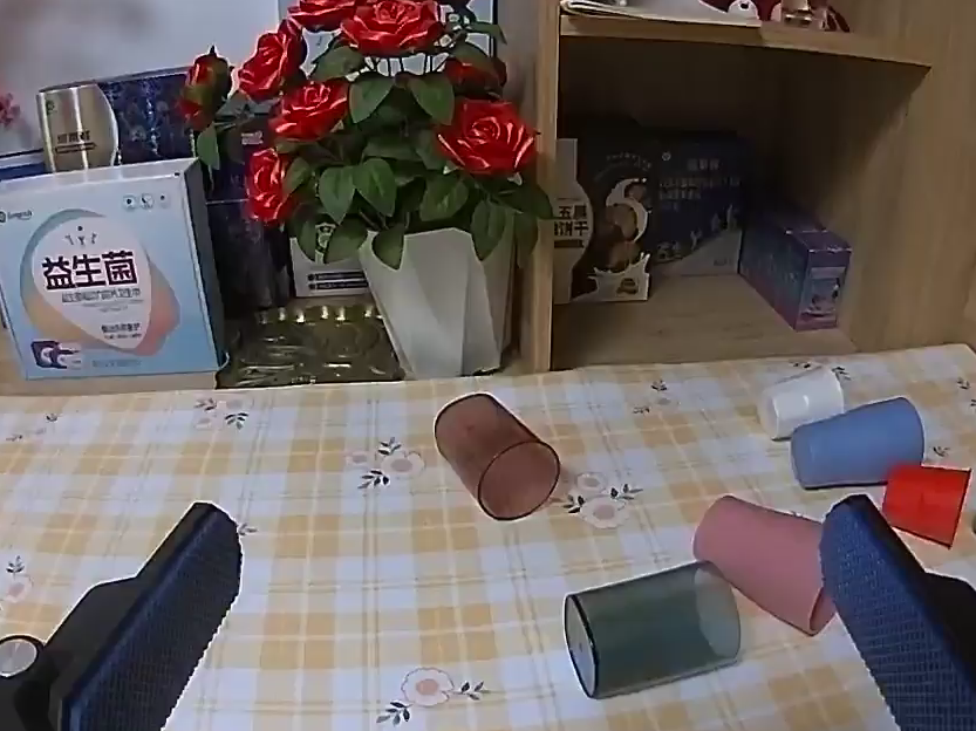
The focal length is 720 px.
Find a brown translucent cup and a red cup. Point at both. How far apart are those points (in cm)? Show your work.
Brown translucent cup: pixel (507, 468), depth ~ 52.2 cm
Red cup: pixel (925, 499), depth ~ 48.5 cm
Offset across the image ~ 32.5 cm
Depth offset = 52.2 - 48.5 = 3.7 cm
Total distance = sqrt(offset across the image**2 + depth offset**2) = sqrt(32.5**2 + 3.7**2) = 32.7 cm
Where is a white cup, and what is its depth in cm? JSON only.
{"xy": [807, 398], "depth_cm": 60.9}
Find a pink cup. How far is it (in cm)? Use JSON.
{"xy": [755, 546], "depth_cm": 44.0}
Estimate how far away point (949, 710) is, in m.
0.064
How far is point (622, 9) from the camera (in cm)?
57.4
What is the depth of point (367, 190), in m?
0.542
